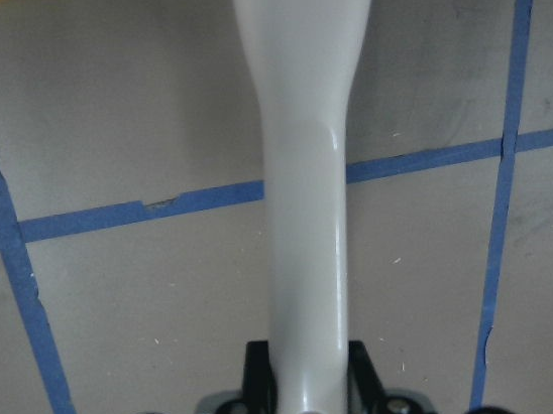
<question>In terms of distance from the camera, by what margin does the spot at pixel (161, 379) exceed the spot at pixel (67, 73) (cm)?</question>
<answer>approx. 6.2 cm</answer>
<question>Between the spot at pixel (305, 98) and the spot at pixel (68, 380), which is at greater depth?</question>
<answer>the spot at pixel (68, 380)</answer>
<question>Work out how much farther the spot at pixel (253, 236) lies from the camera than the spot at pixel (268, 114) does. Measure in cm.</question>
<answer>approx. 9.1 cm</answer>
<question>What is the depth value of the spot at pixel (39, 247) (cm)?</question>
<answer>approx. 19.4 cm</answer>
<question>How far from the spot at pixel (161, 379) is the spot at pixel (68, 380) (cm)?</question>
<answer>approx. 4.4 cm</answer>
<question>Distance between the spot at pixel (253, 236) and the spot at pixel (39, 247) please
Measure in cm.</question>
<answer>approx. 9.3 cm</answer>
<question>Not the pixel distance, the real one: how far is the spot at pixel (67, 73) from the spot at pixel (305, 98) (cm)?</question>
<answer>approx. 10.0 cm</answer>
